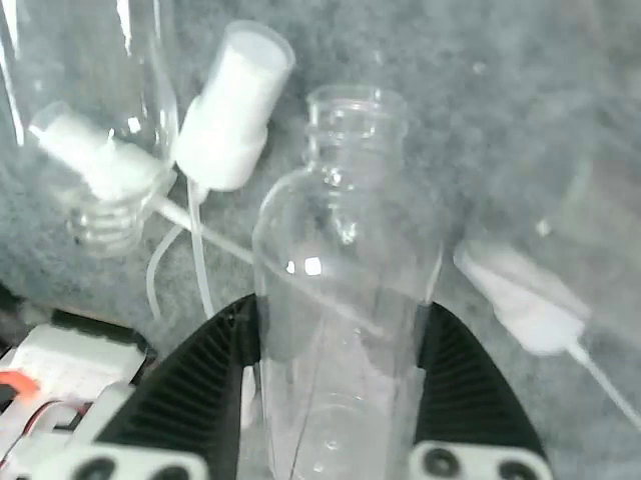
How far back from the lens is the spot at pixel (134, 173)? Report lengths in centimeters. Around 15.3 centimeters.
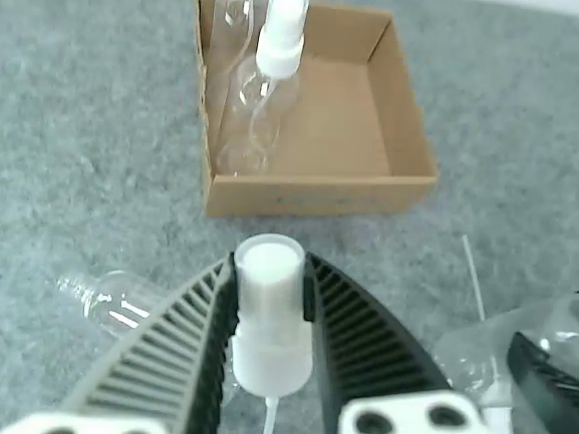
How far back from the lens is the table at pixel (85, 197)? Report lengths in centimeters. Around 28.9 centimeters.
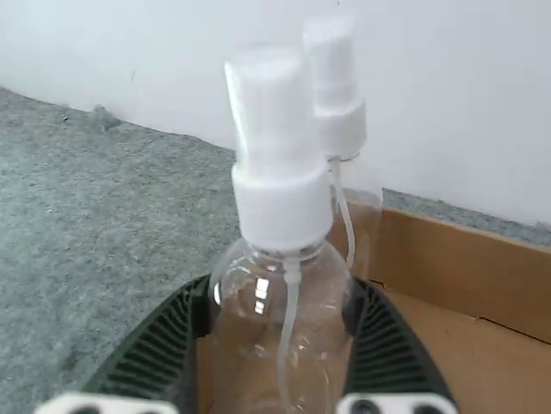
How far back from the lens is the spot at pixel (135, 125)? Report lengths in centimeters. Around 40.8 centimeters.
